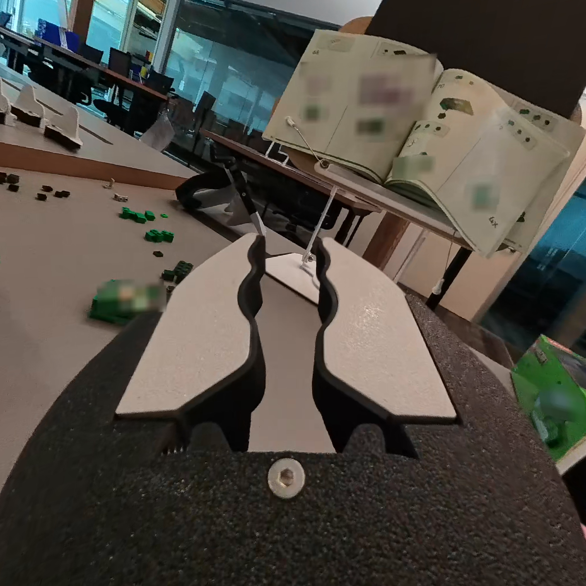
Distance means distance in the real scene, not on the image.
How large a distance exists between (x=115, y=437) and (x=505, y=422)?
75mm

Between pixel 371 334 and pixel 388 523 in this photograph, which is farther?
pixel 371 334

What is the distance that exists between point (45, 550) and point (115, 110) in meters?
3.998

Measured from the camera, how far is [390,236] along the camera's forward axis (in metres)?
2.415

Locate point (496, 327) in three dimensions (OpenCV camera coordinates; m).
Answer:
(2.219, 0.341, 3.484)

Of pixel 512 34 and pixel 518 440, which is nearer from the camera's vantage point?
pixel 518 440

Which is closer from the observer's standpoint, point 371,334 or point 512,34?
point 371,334

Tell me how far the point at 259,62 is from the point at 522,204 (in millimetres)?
4988

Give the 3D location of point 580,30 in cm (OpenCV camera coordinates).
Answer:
(36.0, -33.2, 36.1)

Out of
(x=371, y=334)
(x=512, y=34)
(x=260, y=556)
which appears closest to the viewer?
(x=260, y=556)

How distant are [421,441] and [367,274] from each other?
0.175 ft

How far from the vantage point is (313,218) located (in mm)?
2086

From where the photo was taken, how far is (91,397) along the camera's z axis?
6.7 cm

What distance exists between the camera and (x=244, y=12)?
4.045 metres

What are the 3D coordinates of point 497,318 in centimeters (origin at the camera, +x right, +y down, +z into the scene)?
(222.9, 23.5, 346.7)

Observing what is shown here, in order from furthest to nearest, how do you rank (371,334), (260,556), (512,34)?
1. (512,34)
2. (371,334)
3. (260,556)

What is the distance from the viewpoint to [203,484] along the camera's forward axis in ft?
0.170

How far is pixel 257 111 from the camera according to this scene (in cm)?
430.9

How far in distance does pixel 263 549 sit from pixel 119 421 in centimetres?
3.6

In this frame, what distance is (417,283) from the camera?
374.4 centimetres

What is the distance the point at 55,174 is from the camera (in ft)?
1.386

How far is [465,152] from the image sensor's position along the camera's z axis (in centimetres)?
35.4

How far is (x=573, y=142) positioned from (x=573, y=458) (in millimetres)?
364
